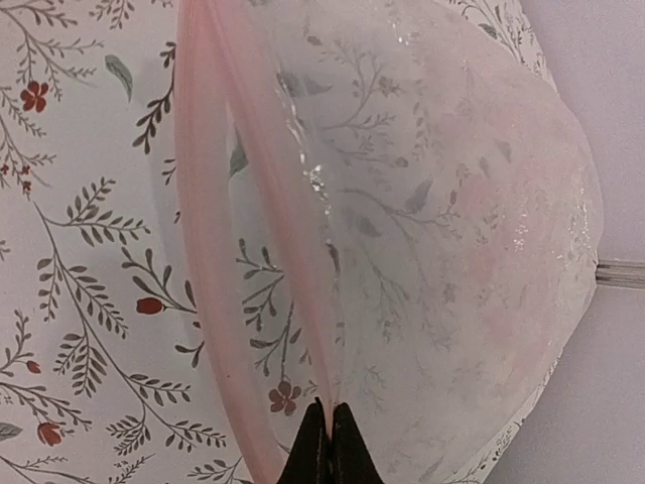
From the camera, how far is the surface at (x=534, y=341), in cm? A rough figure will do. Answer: I'd estimate 29 cm.
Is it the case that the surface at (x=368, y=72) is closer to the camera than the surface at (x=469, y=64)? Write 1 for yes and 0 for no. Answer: 1
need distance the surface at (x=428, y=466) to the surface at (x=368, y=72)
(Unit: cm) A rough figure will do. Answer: About 28 cm.
